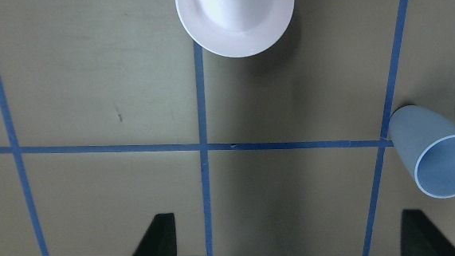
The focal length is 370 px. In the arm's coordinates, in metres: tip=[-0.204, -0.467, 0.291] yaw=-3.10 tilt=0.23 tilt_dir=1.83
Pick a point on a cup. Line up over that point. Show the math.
Cup: pixel (445, 160)
Where the gripper would land: (256, 54)
Offset right in the picture: about 0.216 m
Offset up in the picture: about -0.120 m
Picture right, in the arm's axes = (cos(yaw), sin(yaw)) = (cos(-3.10), sin(-3.10)) = (-0.999, -0.042)
Picture up, in the arm's axes = (-sin(yaw), cos(yaw)) = (0.042, -0.999)
Move = offset right * picture right + offset up * picture up = 0.216 * (-0.999, -0.042) + (-0.120) * (0.042, -0.999) = (-0.221, 0.111) m
Target = tip + move = (-0.204, -0.467) + (-0.221, 0.111) = (-0.425, -0.356) m
Distance to move = sqrt((-0.221)^2 + 0.111^2) = 0.247 m
Lined up before the move (within 0.02 m)? 0.247 >= 0.02, so no
